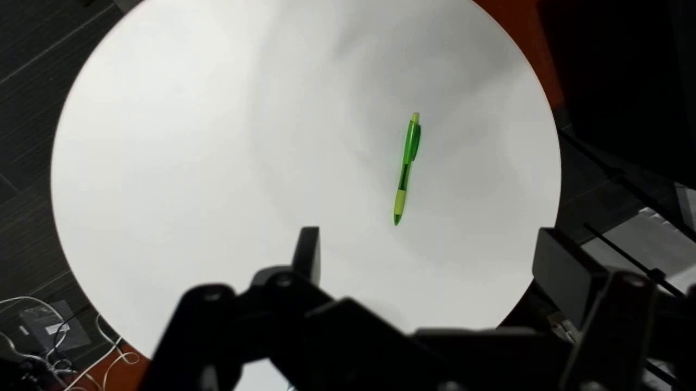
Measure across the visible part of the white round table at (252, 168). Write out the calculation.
Physical size ≈ 57.7 cm
Edge pixels: (52, 185), (558, 143)
Size in the image = √((558 − 52)² + (185 − 143)²) = 508 px
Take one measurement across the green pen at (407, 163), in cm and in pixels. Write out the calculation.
Physical size ≈ 13.4 cm
Edge pixels: (397, 224), (417, 113)
Size in the image = √((417 − 397)² + (224 − 113)²) = 113 px
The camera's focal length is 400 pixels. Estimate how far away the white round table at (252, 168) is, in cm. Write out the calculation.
Distance from the camera = focal length × physical size ÷ size in the image = 400 × 57.7 ÷ 508 = 45.4 cm
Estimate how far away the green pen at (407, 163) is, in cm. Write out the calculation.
Distance from the camera = focal length × physical size ÷ size in the image = 400 × 13.4 ÷ 113 = 47.4 cm
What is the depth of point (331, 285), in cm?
52.3
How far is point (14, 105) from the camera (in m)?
1.08
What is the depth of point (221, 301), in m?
0.10
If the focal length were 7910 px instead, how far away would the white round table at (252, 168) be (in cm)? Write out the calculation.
Distance from the camera = focal length × physical size ÷ size in the image = 7910 × 57.7 ÷ 508 = 898.4 cm
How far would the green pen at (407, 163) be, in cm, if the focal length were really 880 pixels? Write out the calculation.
Distance from the camera = focal length × physical size ÷ size in the image = 880 × 13.4 ÷ 113 = 104.4 cm
